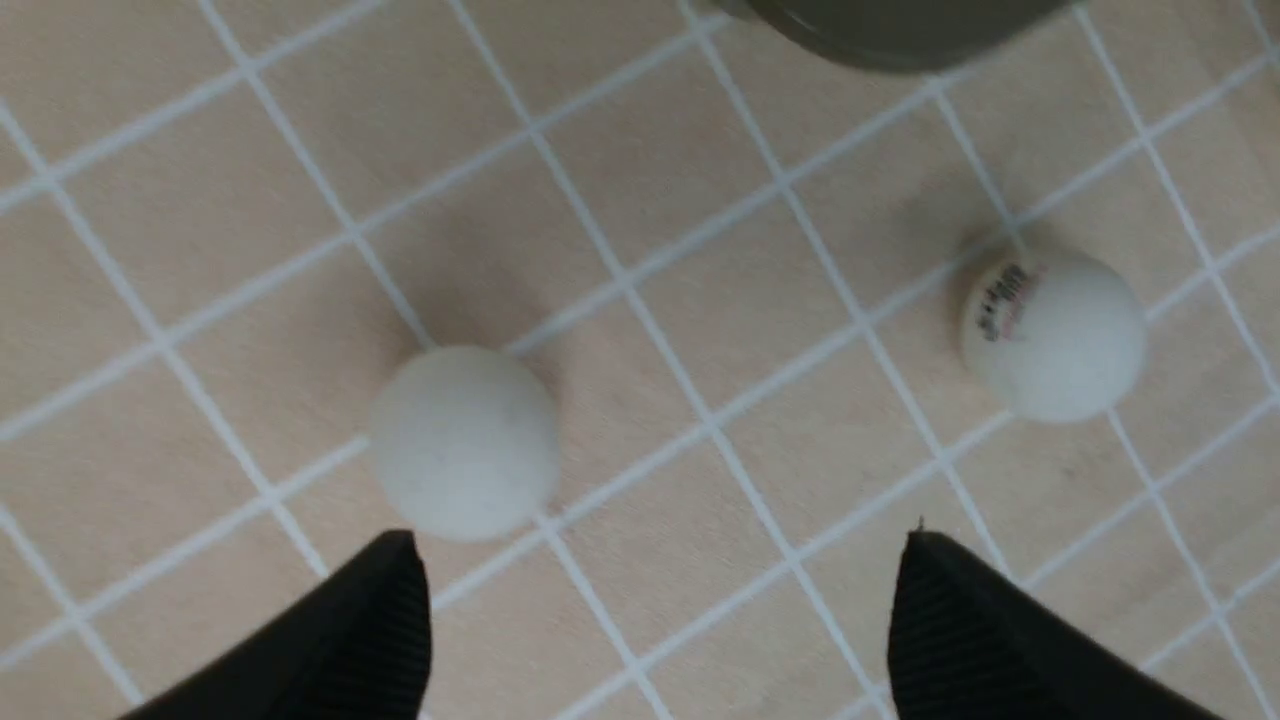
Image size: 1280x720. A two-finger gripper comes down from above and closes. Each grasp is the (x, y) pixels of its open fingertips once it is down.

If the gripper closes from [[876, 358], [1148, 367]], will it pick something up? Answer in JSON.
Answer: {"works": true}

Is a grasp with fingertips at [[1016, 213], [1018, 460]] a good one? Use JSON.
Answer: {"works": true}

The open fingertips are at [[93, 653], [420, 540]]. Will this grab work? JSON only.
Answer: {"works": false, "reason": "finger_hits_object"}

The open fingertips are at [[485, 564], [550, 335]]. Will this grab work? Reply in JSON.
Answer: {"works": true}

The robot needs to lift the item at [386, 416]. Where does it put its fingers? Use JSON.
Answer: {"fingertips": [[321, 440], [601, 434]]}

